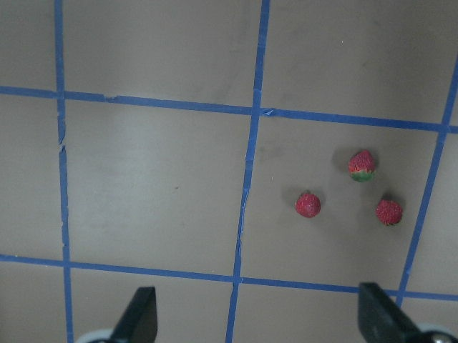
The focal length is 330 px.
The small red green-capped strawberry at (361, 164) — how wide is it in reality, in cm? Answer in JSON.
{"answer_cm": 3.1}

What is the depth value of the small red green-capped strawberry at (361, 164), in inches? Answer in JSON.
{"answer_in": 15.8}

